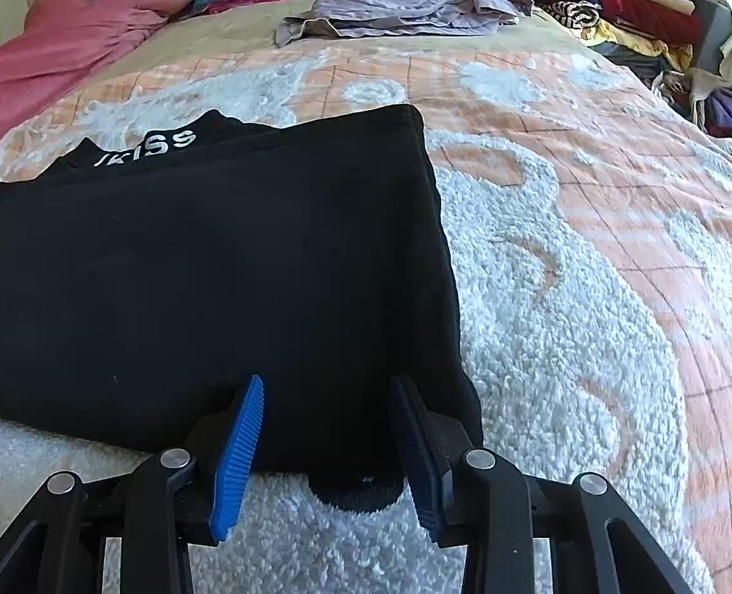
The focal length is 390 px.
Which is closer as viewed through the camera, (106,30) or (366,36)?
(366,36)

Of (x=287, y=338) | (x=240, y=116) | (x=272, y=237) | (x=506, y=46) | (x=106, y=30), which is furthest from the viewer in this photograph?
(x=106, y=30)

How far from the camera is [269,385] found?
12.6 cm

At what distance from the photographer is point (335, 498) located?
108mm

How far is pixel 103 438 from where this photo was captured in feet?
0.38

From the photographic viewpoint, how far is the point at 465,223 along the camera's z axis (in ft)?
0.66

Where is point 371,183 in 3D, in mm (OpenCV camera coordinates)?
(3, -55, 185)

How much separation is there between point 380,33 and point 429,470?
0.66m

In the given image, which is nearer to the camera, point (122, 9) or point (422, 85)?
point (422, 85)

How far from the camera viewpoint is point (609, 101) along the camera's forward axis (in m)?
0.34

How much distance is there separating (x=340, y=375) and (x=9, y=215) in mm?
277

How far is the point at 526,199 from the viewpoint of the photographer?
21.1 centimetres

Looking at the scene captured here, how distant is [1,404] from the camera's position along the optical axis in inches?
4.48

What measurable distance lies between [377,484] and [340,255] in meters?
0.09

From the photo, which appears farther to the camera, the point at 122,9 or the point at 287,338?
the point at 122,9

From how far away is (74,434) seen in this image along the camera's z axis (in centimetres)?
11.6

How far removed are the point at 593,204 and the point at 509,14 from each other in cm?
60.7

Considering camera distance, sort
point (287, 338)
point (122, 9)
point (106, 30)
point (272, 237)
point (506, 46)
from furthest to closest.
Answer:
point (122, 9)
point (106, 30)
point (506, 46)
point (272, 237)
point (287, 338)

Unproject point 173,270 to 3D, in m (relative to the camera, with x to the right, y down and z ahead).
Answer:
(-0.082, -0.011, 0.154)

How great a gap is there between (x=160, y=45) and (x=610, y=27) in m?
1.50

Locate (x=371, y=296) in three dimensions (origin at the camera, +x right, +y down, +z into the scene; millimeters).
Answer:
(2, 0, 145)

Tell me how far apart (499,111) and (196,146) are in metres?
0.25

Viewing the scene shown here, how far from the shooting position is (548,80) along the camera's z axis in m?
0.37
